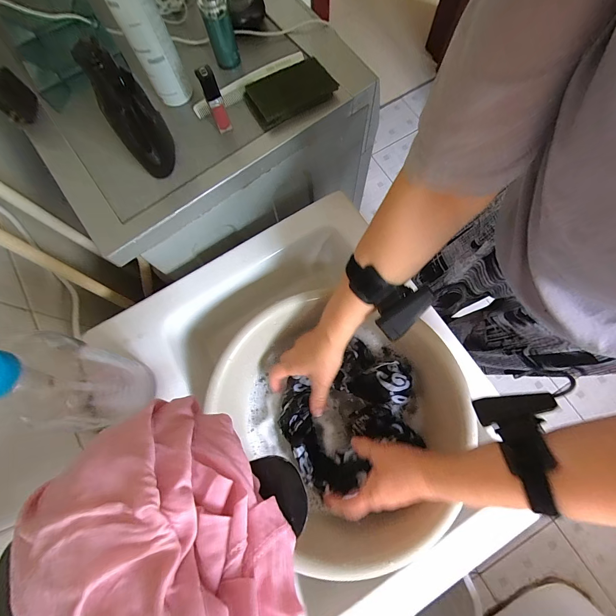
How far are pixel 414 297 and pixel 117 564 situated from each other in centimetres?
30.6

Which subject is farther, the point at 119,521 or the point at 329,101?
the point at 329,101

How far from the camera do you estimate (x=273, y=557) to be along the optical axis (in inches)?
5.86

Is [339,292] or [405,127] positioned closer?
[339,292]

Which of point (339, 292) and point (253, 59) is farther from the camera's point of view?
point (253, 59)

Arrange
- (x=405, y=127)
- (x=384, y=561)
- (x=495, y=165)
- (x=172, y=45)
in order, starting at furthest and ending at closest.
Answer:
(x=405, y=127)
(x=172, y=45)
(x=384, y=561)
(x=495, y=165)

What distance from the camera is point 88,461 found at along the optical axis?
15.8 cm

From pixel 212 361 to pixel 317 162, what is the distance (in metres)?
0.38

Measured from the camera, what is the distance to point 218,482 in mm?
157

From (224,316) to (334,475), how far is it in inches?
11.53

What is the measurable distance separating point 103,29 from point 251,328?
1.587 ft

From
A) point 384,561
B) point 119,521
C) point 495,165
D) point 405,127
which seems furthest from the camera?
point 405,127

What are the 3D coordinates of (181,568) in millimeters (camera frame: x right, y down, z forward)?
(-56, 115, 136)

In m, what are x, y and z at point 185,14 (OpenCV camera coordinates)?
(-0.188, -0.450, 0.472)

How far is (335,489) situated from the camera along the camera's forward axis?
0.39m

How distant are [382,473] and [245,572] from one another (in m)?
0.24

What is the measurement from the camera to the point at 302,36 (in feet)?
1.53

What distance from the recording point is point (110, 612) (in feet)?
0.41

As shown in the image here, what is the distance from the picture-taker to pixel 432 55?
1330 millimetres

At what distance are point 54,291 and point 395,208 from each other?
0.49 m

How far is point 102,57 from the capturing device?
0.30 metres

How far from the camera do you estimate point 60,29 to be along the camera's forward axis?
17.73 inches

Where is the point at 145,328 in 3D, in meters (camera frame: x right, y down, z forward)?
(-0.230, 0.028, 0.437)
